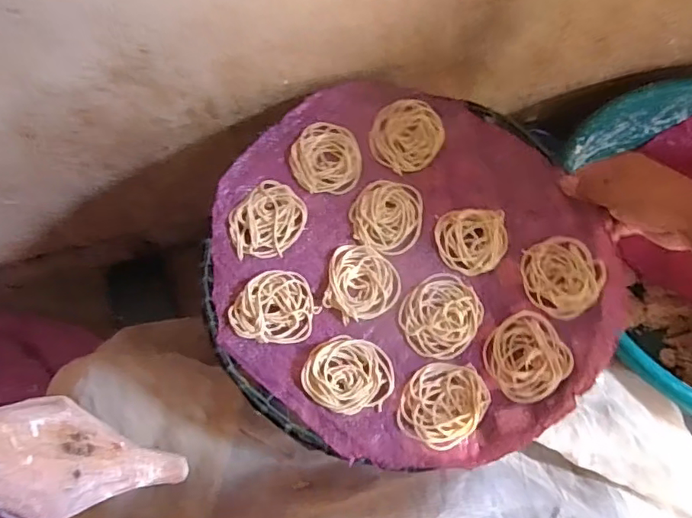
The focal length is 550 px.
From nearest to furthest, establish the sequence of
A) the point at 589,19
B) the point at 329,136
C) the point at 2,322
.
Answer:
the point at 329,136 → the point at 589,19 → the point at 2,322

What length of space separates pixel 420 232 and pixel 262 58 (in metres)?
0.220

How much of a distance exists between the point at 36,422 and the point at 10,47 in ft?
0.968

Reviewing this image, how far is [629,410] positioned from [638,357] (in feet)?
0.180

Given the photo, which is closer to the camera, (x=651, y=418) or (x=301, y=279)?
(x=301, y=279)

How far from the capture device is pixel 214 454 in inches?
19.17

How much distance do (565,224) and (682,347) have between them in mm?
357

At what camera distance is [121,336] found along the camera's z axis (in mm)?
664

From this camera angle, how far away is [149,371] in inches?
20.73

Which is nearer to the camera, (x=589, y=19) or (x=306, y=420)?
(x=306, y=420)

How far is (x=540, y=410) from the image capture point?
45.2cm

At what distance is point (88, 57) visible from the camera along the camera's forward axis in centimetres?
45.4

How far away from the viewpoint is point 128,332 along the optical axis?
0.671 m

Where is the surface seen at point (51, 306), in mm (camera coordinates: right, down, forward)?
(-384, 62, 720)

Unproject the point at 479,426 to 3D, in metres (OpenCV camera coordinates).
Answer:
(0.108, 0.135, 0.445)

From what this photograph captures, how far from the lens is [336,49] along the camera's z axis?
538 millimetres

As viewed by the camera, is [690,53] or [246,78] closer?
[246,78]

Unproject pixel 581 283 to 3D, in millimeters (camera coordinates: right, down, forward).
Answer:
(210, 22, 491)

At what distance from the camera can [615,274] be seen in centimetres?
48.8

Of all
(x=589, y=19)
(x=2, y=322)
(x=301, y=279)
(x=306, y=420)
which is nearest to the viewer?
(x=306, y=420)

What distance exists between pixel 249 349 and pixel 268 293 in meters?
0.050

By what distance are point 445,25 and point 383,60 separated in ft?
0.231

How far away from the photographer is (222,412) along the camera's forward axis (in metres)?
0.503
